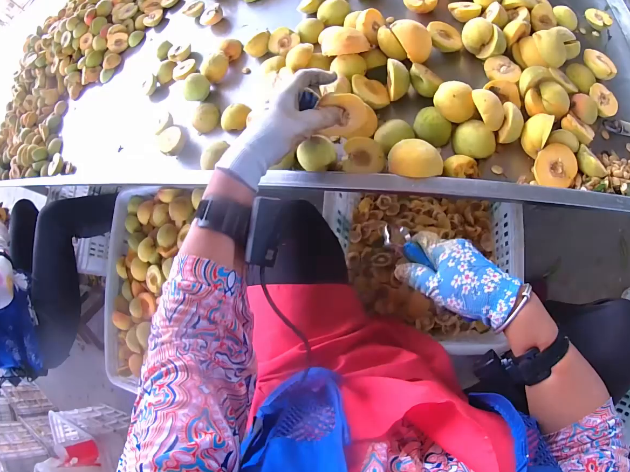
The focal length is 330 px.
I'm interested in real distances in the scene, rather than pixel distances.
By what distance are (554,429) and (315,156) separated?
1.445 feet

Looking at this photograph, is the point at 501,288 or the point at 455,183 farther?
the point at 455,183

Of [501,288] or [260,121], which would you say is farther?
[260,121]

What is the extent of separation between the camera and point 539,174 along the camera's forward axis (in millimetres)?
348

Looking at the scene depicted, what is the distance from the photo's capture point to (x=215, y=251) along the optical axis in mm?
324

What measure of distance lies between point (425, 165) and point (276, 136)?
0.18m

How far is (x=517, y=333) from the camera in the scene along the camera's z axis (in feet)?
0.87

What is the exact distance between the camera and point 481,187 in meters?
0.35

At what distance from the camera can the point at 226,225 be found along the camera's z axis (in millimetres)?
333

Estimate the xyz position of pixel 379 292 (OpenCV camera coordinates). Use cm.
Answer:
(12.6, 11.1, 63.2)

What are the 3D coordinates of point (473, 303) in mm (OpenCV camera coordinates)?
(150, 65, 285)

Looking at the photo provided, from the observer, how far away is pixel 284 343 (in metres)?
0.45

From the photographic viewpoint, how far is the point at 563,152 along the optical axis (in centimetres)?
33.4

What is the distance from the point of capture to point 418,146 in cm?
37.8

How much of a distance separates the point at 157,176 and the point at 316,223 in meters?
0.34

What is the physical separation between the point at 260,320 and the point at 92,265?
0.75 meters

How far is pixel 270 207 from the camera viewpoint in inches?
12.94

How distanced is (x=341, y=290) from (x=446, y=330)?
0.24 metres

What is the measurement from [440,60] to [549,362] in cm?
46.6

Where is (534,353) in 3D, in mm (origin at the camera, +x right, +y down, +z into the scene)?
(209, 116, 252)
